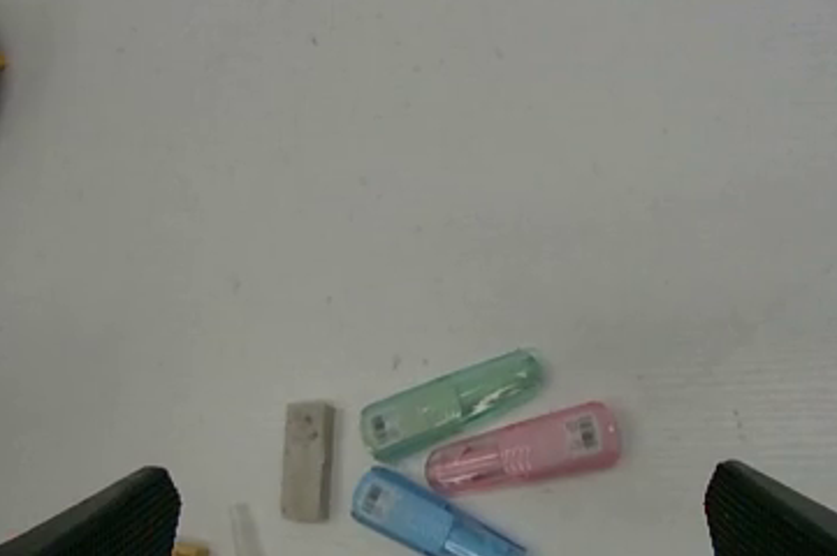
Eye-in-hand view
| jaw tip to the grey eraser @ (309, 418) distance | 28.5 centimeters |
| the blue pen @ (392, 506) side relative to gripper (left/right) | Left |
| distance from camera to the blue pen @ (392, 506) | 39.8 centimeters |
